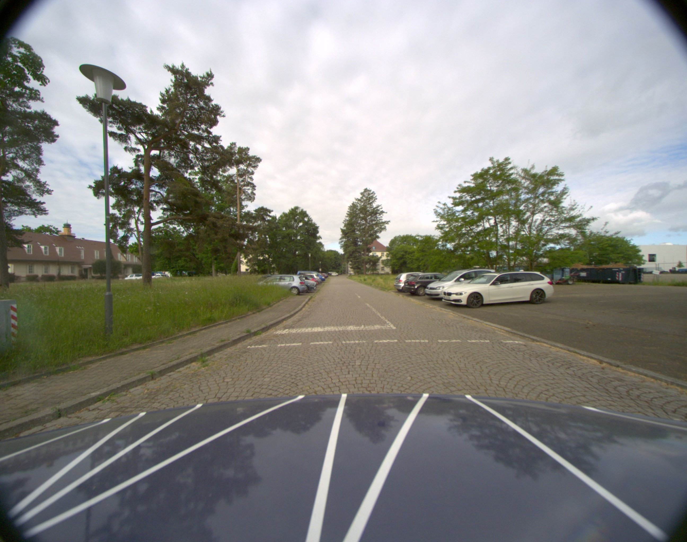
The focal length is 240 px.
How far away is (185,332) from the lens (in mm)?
6083

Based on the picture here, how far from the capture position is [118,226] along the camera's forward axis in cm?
5300

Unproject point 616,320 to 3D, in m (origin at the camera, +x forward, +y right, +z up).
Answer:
(7.41, 8.35, -1.45)

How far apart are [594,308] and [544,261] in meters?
13.7

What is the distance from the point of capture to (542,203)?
19300mm

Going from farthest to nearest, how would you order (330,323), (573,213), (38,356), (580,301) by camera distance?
1. (573,213)
2. (580,301)
3. (330,323)
4. (38,356)

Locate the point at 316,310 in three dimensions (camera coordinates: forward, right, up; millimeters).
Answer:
(11233, -1301, -1696)

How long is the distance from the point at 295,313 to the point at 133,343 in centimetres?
556

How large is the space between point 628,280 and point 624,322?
23.8m

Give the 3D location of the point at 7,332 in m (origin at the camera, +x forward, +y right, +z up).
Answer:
(3.81, -5.33, -0.93)

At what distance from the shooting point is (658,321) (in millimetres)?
7161

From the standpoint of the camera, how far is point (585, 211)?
19.5 metres

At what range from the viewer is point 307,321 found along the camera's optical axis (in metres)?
8.63

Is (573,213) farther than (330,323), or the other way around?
(573,213)

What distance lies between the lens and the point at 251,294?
35.5 ft

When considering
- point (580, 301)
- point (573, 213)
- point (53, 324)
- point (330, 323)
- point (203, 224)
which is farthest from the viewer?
point (573, 213)

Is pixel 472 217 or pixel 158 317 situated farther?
pixel 472 217

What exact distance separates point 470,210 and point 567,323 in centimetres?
1588

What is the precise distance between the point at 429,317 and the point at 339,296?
8.77 m

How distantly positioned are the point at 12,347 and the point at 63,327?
5.68ft

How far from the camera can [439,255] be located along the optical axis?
2024 cm

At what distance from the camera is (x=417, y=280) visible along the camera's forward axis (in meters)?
15.4

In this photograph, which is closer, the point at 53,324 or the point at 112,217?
the point at 53,324
